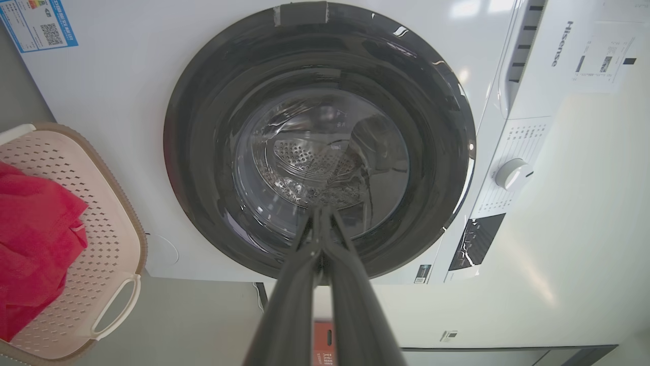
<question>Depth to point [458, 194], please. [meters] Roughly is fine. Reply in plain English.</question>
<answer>The distance between the lens and point [458, 194] is 0.37m.</answer>
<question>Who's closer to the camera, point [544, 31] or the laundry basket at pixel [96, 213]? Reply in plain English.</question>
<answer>In this photo, of point [544, 31] and the laundry basket at pixel [96, 213], the one closer to the camera is point [544, 31].</answer>
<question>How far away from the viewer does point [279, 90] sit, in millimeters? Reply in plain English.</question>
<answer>Measured from the camera, point [279, 90] is 333mm away.</answer>
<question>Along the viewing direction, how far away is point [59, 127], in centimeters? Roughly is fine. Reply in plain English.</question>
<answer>Along the camera's viewing axis, point [59, 127] is 29cm out.</answer>
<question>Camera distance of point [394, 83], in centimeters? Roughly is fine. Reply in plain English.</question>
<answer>From the viewpoint of this photo, point [394, 83] is 30cm away.</answer>
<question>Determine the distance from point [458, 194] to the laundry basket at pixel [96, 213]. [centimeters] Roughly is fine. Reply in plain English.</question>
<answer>The segment joining point [458, 194] and the laundry basket at pixel [96, 213] has a length of 57cm.</answer>
